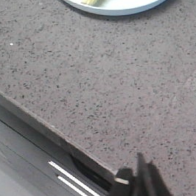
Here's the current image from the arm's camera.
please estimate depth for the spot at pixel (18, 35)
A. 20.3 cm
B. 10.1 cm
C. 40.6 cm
C.
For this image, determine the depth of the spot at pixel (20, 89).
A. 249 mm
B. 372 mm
B.
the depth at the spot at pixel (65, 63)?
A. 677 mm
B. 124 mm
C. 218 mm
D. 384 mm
D.
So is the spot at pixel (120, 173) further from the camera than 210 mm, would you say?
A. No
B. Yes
A.
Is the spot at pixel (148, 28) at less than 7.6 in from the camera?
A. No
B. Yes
A.
